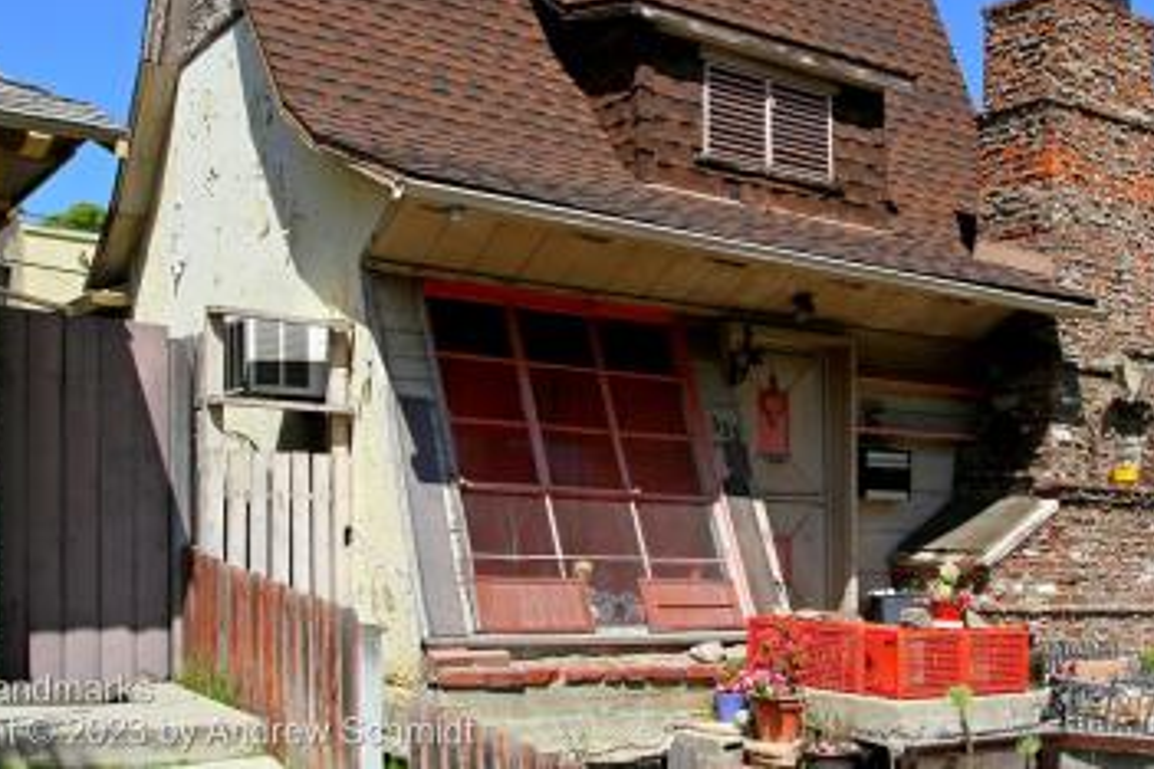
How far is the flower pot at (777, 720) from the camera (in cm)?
1052.3
